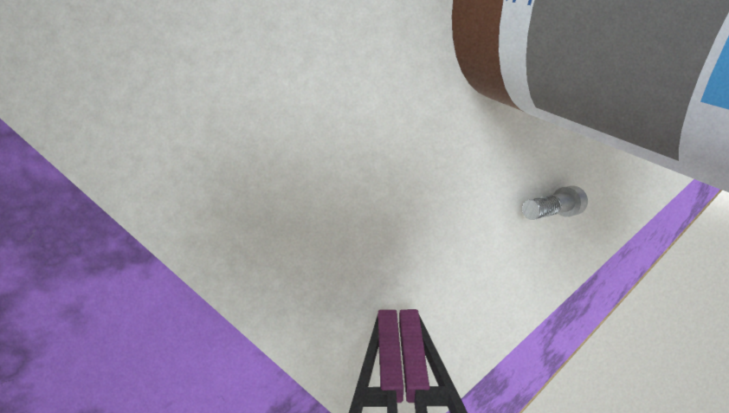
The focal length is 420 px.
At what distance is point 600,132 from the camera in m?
0.087

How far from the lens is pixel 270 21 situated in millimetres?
77

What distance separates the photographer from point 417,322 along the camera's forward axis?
130mm

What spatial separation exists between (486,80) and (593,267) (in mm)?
194

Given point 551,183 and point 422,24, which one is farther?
point 551,183

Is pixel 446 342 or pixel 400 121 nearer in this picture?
pixel 400 121

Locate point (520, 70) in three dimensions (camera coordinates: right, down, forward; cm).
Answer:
(3.4, -3.0, 9.1)

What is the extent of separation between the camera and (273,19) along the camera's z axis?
77 mm

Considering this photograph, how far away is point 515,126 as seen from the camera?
0.448 feet

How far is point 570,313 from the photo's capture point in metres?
0.275

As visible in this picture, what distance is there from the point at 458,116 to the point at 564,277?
0.155 meters

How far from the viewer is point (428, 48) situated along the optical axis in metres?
0.101

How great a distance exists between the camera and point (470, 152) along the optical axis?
13.0 centimetres

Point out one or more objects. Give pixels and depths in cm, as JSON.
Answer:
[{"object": "bolt", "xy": [557, 203], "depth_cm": 16.0}]

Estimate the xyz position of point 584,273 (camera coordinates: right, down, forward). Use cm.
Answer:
(13.0, 3.9, 24.6)

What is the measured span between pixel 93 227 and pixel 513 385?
0.280 m

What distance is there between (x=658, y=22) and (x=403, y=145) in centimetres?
6.0

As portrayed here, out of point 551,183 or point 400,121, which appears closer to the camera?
point 400,121
